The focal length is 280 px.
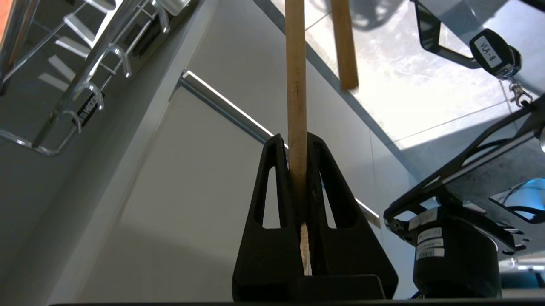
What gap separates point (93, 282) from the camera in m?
0.248

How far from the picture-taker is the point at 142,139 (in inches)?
13.11

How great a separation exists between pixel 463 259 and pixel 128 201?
372mm

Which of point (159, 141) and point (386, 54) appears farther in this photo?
point (386, 54)

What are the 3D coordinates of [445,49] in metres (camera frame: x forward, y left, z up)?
(0.559, -0.357, 0.222)

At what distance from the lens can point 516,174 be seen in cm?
26.4

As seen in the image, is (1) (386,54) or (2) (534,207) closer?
(2) (534,207)

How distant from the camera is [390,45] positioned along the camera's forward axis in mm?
815

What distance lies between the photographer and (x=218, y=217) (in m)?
0.363

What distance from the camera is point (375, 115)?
104.6 cm

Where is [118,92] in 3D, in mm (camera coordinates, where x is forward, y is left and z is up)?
(397, 222, 94)

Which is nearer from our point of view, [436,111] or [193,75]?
[193,75]

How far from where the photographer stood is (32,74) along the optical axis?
0.291 meters

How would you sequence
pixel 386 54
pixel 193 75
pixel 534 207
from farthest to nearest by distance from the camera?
pixel 386 54 > pixel 193 75 > pixel 534 207

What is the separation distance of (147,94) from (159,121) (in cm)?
5.5

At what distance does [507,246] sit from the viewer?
1.039 feet

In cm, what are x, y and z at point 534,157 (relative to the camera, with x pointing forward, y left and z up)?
(24.5, -23.8, 0.0)

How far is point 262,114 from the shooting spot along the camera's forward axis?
1.659ft

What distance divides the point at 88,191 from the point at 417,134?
1.146m

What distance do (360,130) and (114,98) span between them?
29.36 inches

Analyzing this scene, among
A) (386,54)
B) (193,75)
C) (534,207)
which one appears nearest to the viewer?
(534,207)

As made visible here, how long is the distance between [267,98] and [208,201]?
9.92 inches

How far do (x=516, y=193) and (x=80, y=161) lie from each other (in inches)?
19.44
